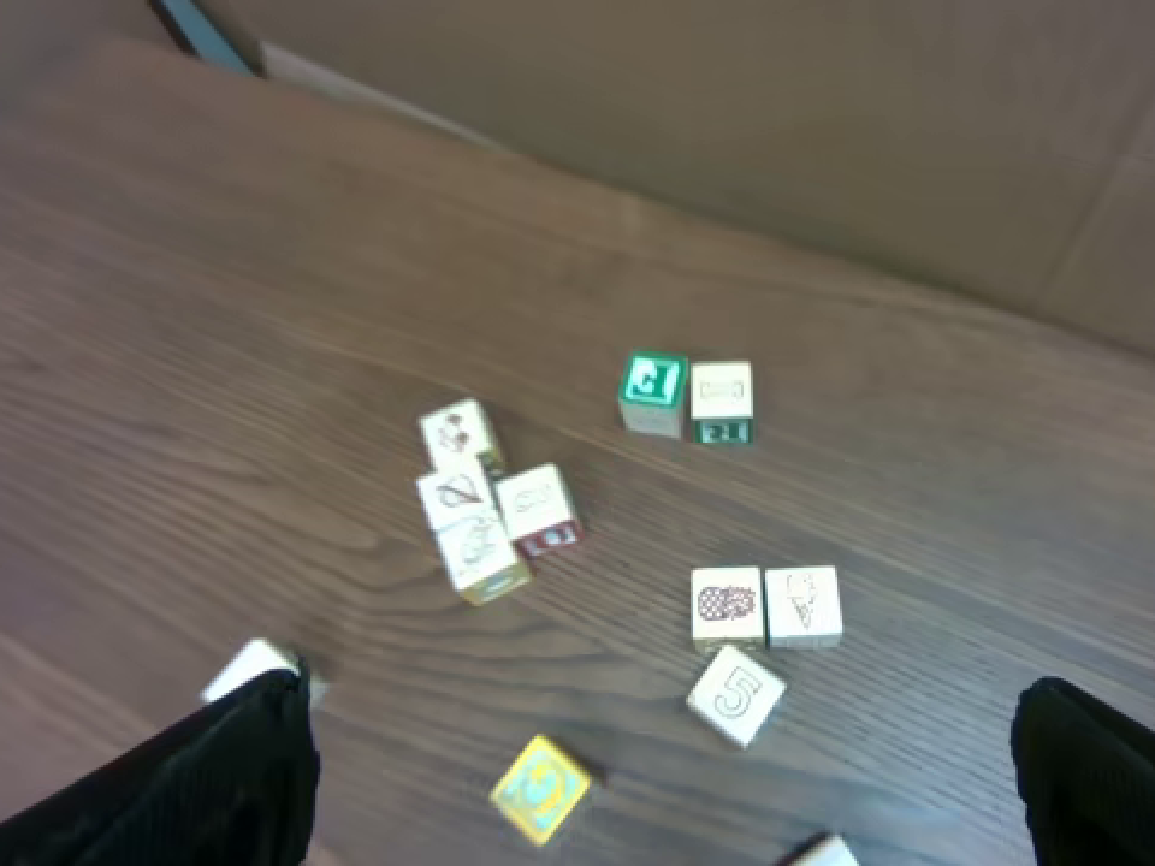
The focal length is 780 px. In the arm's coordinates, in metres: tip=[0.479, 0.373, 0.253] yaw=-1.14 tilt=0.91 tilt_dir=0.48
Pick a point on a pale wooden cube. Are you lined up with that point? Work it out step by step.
Pale wooden cube: pixel (735, 694)
Where the gripper would land if lowered straight down: (726, 798)
Error right in the image ≈ 0.004 m
Error up in the image ≈ 0.038 m
Image right, in the arm's axes = (cos(yaw), sin(yaw)) = (cos(-1.14), sin(-1.14)) = (0.418, -0.909)
Image up, in the arm's axes = (-sin(yaw), cos(yaw)) = (0.909, 0.418)
Move = error right × image right + error up × image up = 0.004 × (0.418, -0.909) + 0.038 × (0.909, 0.418) = (0.036, 0.012) m
Goal = tip + move = (0.479, 0.373) + (0.036, 0.012) = (0.515, 0.385) m
Length of the move = √(0.036² + 0.012²) = 0.038 m
Lined up (within 0.02 m)? 0.038 ≥ 0.02, so no
